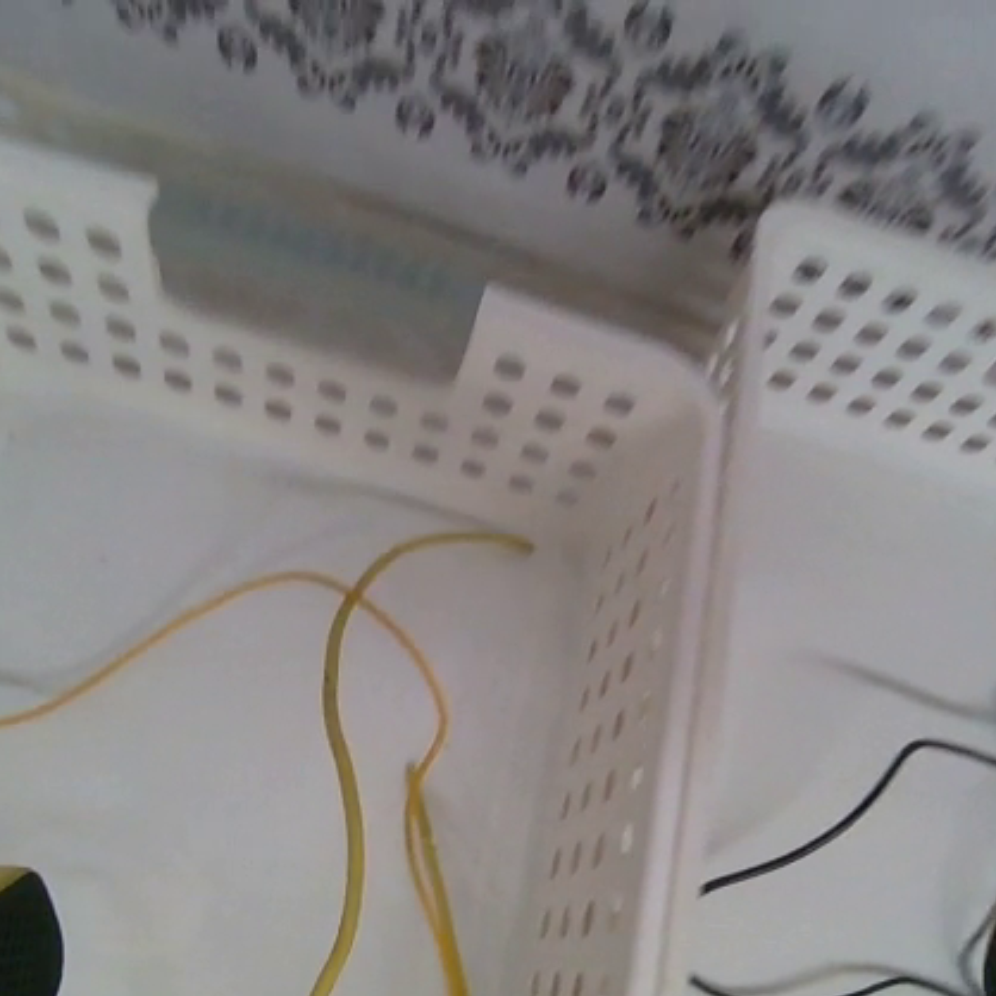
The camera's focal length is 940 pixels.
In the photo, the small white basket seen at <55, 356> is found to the left of the gripper.
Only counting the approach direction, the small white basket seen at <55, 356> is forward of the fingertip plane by 20 centimetres.
